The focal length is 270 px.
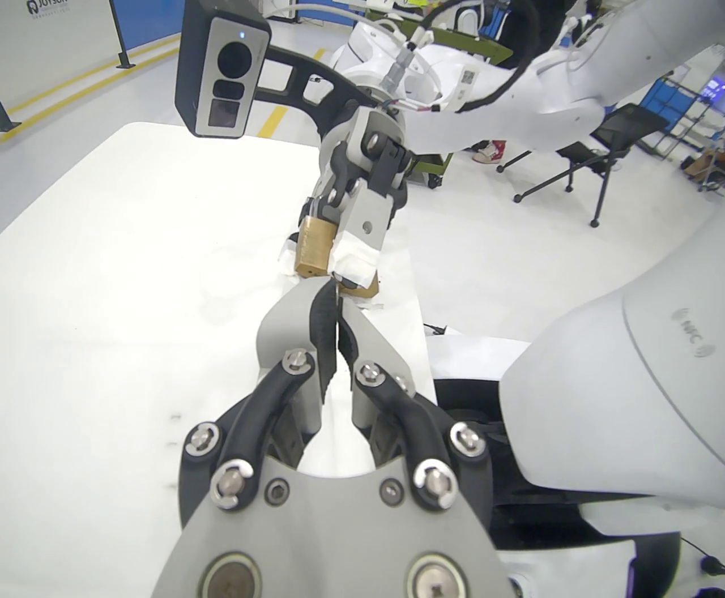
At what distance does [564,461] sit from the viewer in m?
0.26

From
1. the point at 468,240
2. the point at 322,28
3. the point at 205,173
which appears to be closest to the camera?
the point at 205,173

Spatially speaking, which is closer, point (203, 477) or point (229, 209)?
point (203, 477)

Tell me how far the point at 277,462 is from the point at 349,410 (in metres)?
0.23

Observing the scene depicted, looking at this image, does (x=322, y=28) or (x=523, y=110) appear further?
(x=322, y=28)

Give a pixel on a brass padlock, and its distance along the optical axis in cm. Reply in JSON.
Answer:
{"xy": [314, 245], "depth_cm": 13.1}

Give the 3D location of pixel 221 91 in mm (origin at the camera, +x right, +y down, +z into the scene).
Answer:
(-65, -113, 139)

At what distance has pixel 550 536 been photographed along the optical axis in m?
0.42

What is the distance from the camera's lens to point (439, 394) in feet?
2.06

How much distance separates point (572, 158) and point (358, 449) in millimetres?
2585

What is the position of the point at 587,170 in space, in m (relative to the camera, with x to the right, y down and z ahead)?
(2.556, -1.374, 2.649)

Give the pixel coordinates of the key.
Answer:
(338, 291)

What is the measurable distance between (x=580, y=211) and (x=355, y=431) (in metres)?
2.80

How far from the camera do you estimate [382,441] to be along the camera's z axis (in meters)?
0.08

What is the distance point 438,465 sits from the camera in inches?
2.36

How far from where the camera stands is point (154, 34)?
8.222ft

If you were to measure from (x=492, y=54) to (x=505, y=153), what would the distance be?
131.5 centimetres

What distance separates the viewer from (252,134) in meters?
1.86

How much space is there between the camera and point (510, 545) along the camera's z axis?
42.8 cm
